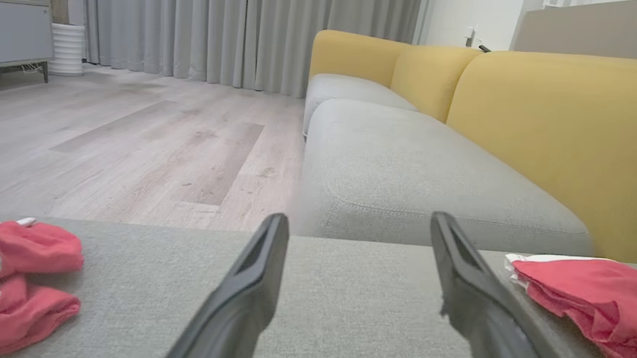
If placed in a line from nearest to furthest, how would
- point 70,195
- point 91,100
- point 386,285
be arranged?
point 386,285 → point 70,195 → point 91,100

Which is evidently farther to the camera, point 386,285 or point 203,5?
point 203,5

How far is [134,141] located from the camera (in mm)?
1736

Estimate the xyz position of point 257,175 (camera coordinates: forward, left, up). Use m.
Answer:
(1.568, 0.255, 0.012)

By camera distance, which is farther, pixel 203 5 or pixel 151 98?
pixel 203 5

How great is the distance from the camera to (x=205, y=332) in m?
0.067

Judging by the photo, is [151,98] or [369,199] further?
[151,98]

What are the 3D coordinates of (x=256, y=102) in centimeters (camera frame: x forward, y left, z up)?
(303.6, 50.1, 62.5)

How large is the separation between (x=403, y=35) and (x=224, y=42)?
67.00 inches

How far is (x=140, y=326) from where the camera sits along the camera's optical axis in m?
0.242

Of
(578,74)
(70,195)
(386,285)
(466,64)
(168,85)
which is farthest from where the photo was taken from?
(168,85)

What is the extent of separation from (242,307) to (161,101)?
2731 millimetres

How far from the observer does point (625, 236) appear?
0.620 metres

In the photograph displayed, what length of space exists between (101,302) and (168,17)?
3.697 meters

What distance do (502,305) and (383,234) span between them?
0.537 meters

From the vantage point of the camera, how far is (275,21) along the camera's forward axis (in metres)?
3.438

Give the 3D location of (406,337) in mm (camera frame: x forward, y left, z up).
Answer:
(253, -65, -117)

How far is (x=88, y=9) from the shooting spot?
3358 millimetres

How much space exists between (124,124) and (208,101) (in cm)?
90.7

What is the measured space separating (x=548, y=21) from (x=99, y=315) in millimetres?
1823

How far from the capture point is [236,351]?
0.068 metres

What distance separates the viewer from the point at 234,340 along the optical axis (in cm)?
6.8

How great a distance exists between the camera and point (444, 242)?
3.51 inches
